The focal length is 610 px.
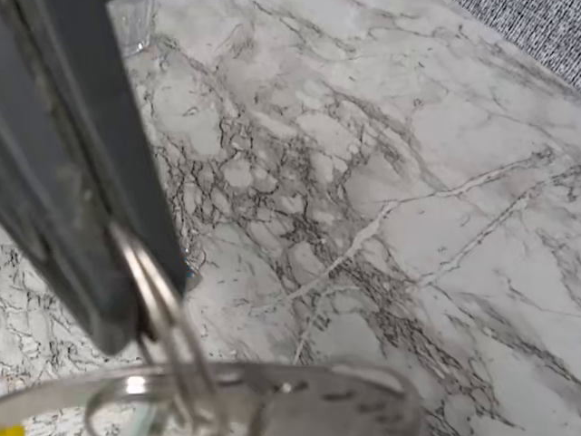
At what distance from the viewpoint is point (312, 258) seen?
1.400 feet

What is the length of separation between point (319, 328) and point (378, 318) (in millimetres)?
38

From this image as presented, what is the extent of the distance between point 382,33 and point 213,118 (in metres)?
0.231

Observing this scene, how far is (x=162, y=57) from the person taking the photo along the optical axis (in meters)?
0.571

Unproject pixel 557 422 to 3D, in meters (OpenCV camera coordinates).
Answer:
(0.134, 0.104, 0.381)

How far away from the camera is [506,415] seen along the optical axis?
37.6 centimetres

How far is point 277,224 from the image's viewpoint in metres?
0.442

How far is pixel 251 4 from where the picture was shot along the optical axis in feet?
2.202

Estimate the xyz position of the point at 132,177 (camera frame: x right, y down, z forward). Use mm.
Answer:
(-16, -4, 60)

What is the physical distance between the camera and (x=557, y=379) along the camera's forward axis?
0.402 meters

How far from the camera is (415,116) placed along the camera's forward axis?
56.9 cm

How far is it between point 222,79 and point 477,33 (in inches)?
10.77

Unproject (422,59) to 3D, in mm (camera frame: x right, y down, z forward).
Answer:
(111, -138, 642)

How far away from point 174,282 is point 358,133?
0.485 meters

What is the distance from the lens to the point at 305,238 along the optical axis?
0.438m

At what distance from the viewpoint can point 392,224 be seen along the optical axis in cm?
46.7

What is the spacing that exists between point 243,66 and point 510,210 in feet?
0.802

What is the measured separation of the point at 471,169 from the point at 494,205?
38 millimetres
